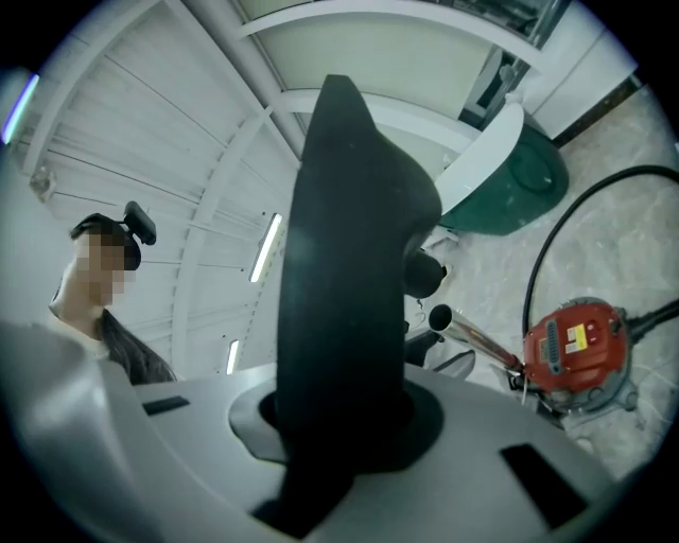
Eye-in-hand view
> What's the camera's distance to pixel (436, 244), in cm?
247.8 centimeters
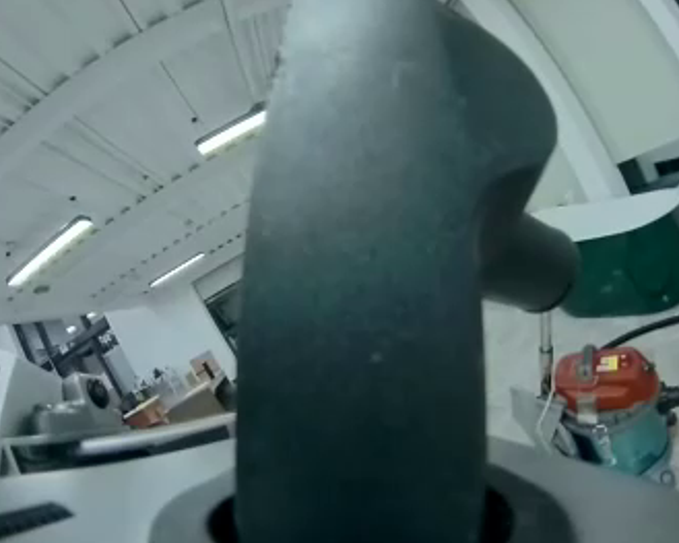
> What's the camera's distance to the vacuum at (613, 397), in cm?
58.5 centimeters
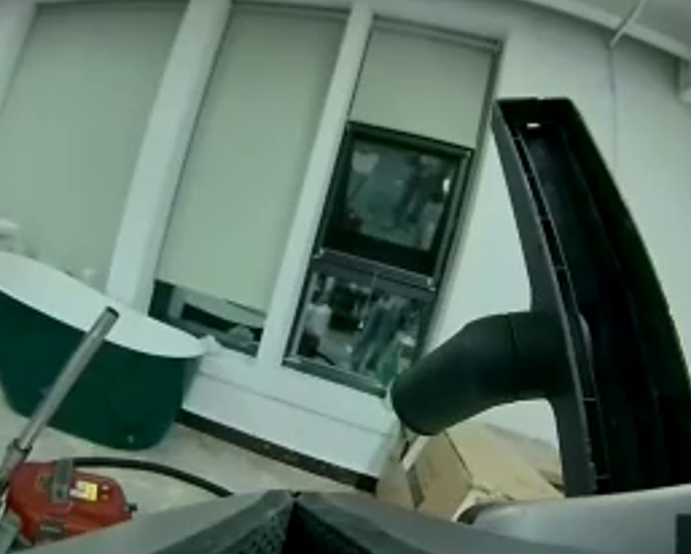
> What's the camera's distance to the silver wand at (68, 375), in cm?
60.6 centimeters
